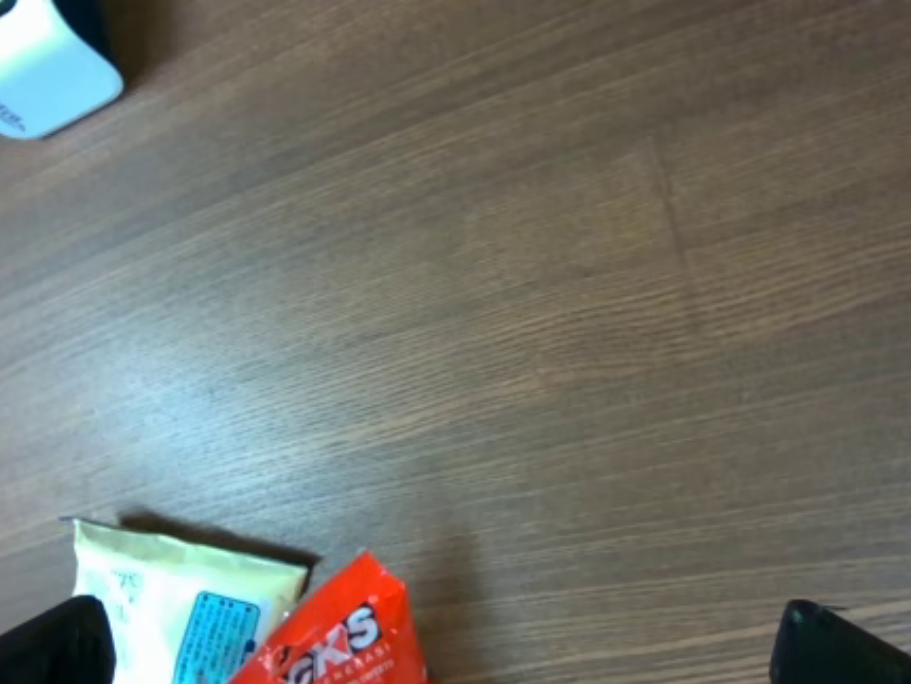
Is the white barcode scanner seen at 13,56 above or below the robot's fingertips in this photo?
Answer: In the photo, the white barcode scanner seen at 13,56 is above the robot's fingertips.
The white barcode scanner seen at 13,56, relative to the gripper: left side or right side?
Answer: With respect to the fingers, the white barcode scanner seen at 13,56 is located on the left.
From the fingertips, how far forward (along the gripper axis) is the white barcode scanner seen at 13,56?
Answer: The fingertips would draw level with the white barcode scanner seen at 13,56 after a forward move of 319 millimeters.
